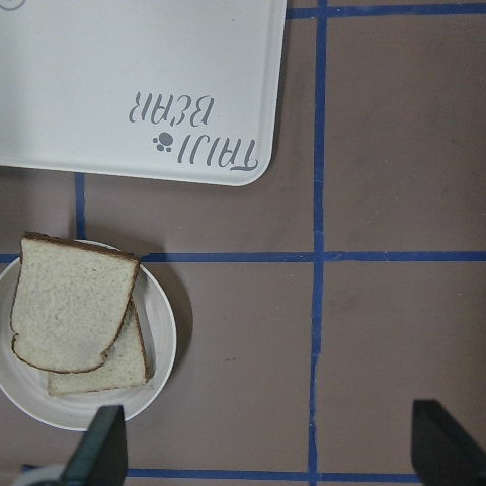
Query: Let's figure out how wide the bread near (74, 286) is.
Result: 10.1 centimeters
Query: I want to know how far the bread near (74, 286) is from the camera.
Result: 44.1 centimeters
